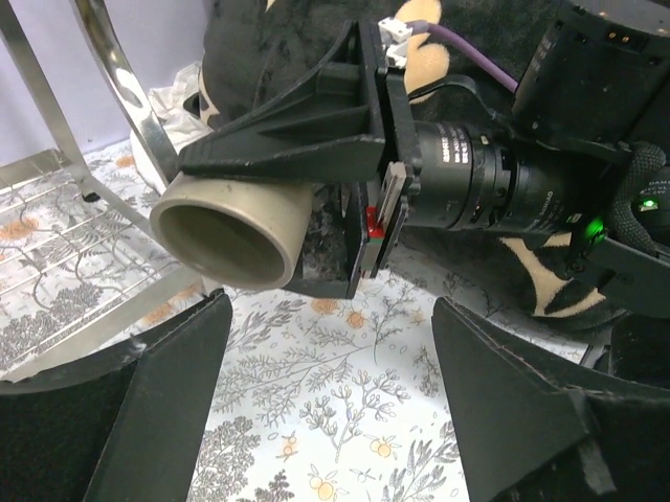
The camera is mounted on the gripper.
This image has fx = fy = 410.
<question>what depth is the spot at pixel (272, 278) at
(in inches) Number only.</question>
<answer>8</answer>
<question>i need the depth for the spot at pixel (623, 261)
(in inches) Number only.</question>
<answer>8</answer>
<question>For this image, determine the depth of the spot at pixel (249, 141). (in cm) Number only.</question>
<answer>17</answer>
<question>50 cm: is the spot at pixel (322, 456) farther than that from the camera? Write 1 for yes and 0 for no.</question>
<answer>0</answer>
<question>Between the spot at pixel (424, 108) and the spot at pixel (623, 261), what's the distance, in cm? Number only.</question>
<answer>22</answer>
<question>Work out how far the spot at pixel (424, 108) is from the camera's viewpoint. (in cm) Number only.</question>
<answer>35</answer>
